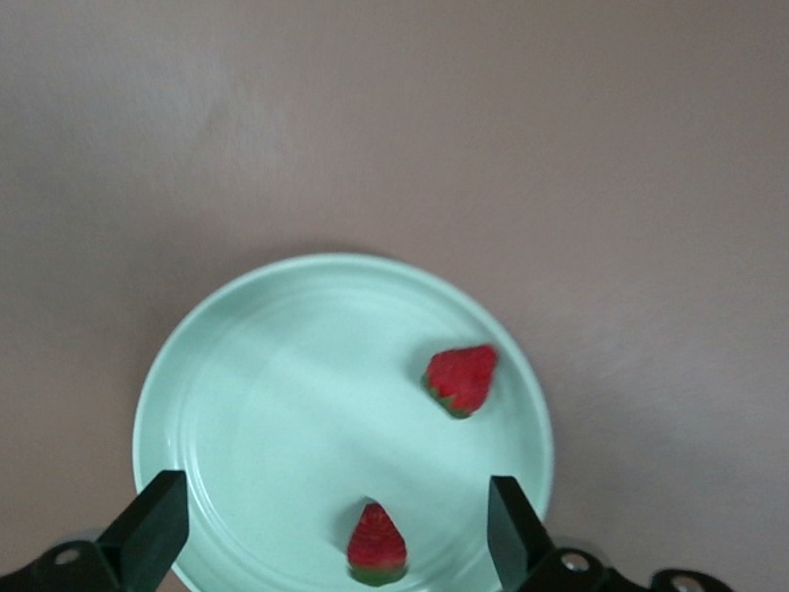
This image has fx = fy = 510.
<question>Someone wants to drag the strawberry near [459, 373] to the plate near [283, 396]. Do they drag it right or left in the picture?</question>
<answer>left</answer>
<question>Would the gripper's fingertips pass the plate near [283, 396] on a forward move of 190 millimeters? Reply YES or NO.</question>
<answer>YES</answer>
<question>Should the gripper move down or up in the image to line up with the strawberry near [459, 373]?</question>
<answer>up</answer>
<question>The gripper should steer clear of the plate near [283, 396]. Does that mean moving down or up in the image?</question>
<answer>down</answer>
